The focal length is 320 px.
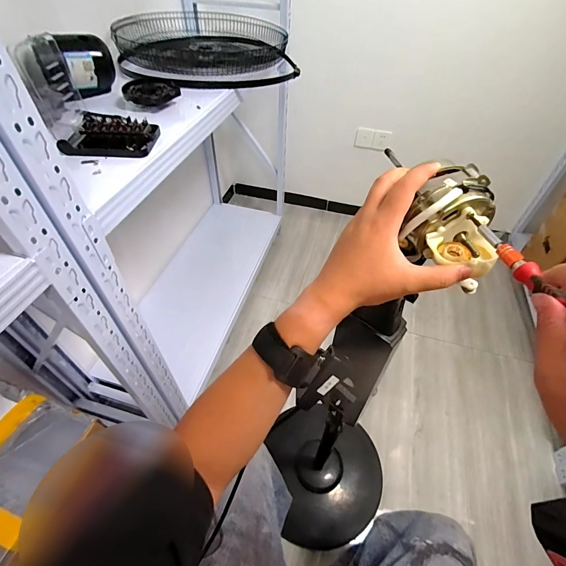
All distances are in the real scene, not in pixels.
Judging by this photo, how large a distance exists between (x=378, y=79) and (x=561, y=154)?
884 mm

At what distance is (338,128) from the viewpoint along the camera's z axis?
1.616 metres

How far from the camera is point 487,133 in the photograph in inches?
62.44

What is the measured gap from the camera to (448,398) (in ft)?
3.987

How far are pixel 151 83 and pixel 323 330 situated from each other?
0.797m

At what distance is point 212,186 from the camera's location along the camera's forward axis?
1780 millimetres

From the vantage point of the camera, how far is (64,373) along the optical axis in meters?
1.031

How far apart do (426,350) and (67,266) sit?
4.313 ft

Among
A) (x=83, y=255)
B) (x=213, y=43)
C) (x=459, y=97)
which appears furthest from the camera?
(x=459, y=97)

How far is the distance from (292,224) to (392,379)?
1038 mm

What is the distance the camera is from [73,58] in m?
0.733

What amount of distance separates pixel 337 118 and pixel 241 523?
1.631 m

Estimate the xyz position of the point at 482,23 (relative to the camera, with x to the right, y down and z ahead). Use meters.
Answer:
(0.839, -1.091, 1.357)

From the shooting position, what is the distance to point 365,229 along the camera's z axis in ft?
0.984

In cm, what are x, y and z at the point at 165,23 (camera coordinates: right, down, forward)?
(-40.4, -88.8, 110.8)

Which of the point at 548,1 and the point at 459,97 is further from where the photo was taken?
the point at 459,97

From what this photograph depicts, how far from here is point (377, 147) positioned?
1.692m

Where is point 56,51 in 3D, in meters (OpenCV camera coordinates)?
(-0.413, -0.423, 0.591)

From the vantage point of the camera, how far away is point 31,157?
15.54 inches

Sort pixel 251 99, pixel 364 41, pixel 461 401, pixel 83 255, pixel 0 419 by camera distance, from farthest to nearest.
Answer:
1. pixel 251 99
2. pixel 364 41
3. pixel 461 401
4. pixel 0 419
5. pixel 83 255

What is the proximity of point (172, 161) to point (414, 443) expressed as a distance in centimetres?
115.6

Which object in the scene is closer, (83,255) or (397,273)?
(397,273)
